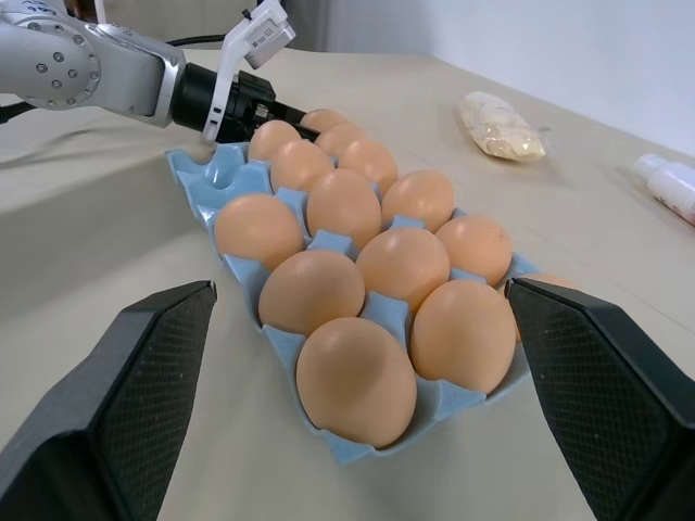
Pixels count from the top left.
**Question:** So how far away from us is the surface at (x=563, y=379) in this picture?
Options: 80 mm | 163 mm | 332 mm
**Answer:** 80 mm

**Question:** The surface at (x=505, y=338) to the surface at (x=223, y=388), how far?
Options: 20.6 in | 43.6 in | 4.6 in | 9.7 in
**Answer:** 4.6 in

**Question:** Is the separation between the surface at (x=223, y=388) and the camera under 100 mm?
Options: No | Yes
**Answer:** No

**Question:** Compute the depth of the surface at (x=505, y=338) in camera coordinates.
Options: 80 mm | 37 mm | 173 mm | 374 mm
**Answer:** 173 mm

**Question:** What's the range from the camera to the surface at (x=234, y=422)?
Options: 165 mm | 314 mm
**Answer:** 165 mm

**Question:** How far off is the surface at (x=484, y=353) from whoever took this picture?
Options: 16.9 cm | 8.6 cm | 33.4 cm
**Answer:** 16.9 cm

